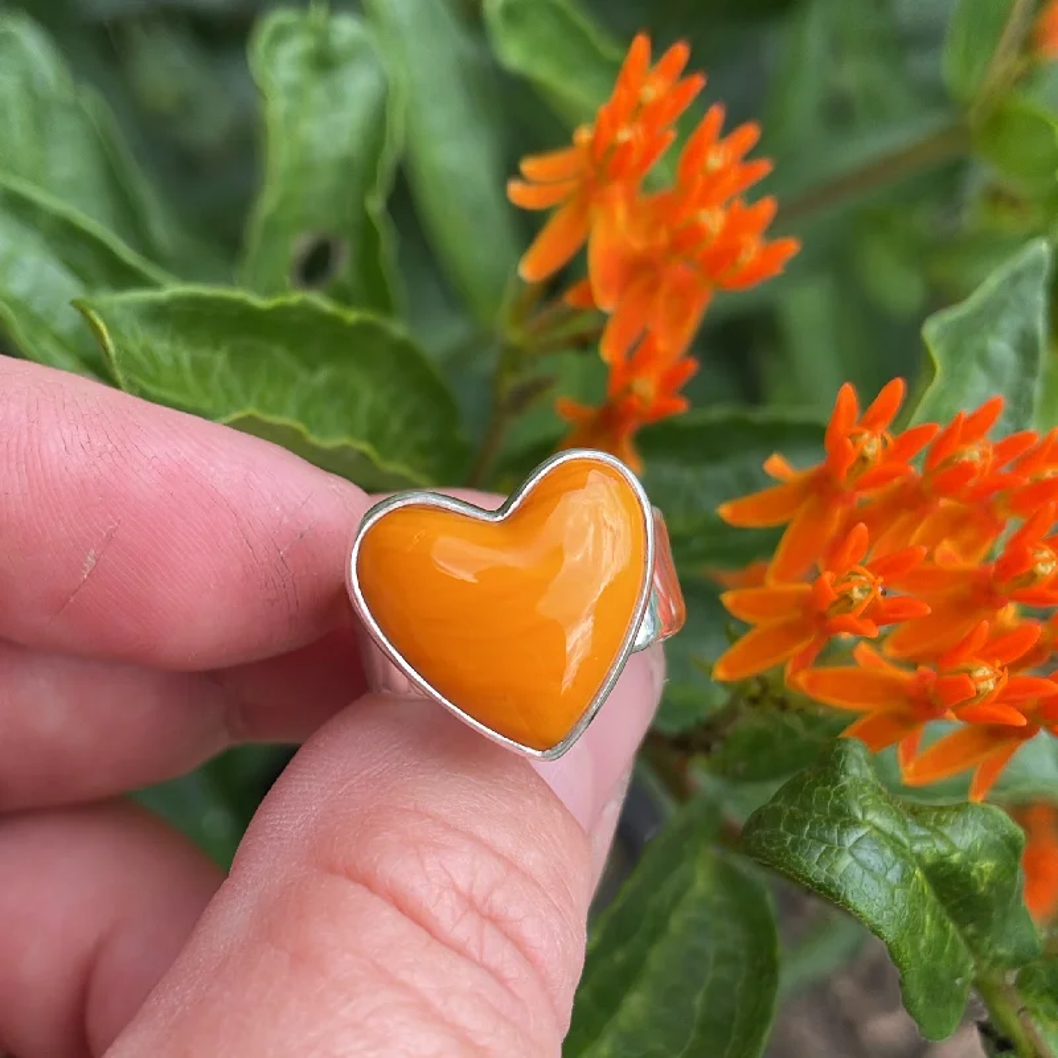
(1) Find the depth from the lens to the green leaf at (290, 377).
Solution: 14.4 cm
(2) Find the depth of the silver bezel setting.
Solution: 12.0 cm
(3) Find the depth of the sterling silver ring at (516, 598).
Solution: 11.5 cm
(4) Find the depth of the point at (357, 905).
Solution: 11.3 cm
